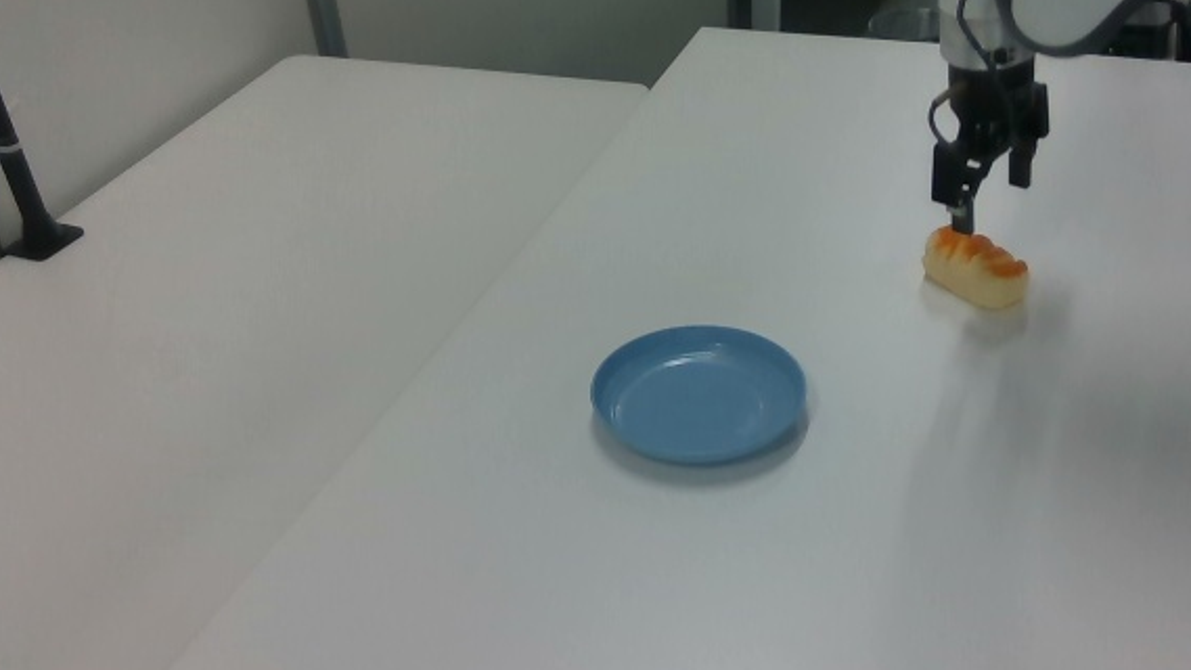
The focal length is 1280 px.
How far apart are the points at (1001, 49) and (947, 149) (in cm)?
10.2
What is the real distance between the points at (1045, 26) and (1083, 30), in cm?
2.7
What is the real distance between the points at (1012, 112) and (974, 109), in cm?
3.3
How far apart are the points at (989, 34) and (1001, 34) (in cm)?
1.0
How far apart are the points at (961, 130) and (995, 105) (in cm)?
4.2
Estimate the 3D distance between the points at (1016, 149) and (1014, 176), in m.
0.031
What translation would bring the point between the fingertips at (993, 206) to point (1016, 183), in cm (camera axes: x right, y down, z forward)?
2.8, -2.5, 1.9
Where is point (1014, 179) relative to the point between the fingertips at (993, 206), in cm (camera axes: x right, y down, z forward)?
2.6, -2.9, 1.8
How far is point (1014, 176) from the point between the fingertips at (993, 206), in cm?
4.4
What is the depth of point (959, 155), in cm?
114.9
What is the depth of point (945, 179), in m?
1.171
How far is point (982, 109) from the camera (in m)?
1.143
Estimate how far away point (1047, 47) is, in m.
0.981
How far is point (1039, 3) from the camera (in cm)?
95.5
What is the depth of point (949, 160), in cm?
115.8
